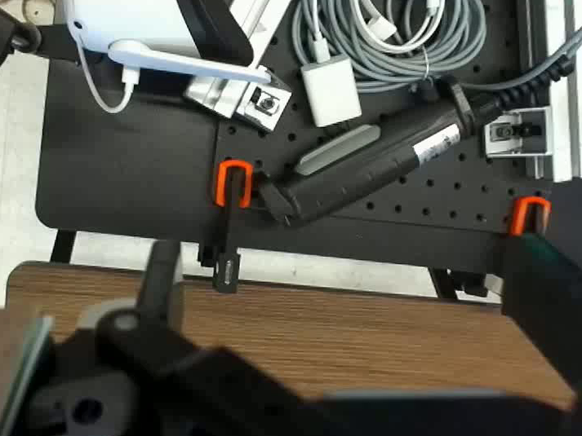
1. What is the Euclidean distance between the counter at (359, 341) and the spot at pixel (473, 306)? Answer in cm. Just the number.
11.3
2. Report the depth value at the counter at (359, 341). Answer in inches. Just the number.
22.2
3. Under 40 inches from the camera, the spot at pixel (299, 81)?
yes
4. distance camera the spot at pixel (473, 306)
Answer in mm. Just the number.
580
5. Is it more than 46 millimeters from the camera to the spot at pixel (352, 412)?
yes
